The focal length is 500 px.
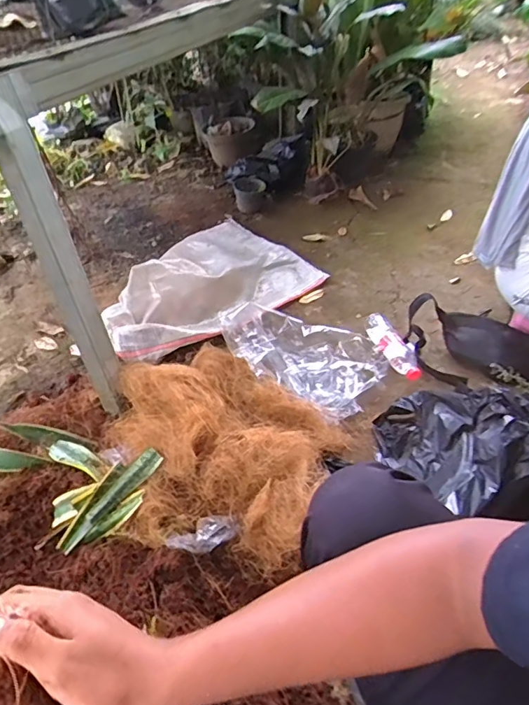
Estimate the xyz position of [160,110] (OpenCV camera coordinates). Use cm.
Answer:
(-46.4, -108.2, 222.4)

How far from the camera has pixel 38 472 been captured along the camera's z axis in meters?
1.01

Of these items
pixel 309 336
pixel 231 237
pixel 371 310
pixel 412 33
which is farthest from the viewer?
pixel 412 33

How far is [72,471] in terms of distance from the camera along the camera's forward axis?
3.266 feet

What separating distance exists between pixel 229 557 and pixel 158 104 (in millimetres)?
2036

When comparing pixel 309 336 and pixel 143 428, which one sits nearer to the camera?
pixel 143 428

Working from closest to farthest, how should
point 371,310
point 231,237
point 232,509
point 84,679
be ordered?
point 84,679 → point 232,509 → point 371,310 → point 231,237

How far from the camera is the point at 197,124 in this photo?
7.526 feet

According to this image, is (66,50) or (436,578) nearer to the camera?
(436,578)

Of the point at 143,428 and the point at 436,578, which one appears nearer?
the point at 436,578

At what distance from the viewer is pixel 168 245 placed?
69.11 inches

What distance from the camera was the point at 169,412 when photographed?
97.4 cm

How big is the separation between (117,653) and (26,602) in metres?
0.08

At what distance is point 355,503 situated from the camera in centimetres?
46.3

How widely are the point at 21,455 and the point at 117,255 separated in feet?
2.88

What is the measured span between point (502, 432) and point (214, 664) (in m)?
0.72

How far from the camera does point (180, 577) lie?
2.693 ft

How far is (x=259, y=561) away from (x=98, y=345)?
1.719ft

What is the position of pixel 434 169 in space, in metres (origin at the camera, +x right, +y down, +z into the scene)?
(0.769, -0.826, 2.249)

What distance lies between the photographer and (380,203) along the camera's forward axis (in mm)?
2009

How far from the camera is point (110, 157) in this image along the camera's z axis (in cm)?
229.5

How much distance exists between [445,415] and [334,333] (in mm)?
360

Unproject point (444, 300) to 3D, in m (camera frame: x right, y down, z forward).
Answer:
(0.567, -0.164, 1.568)
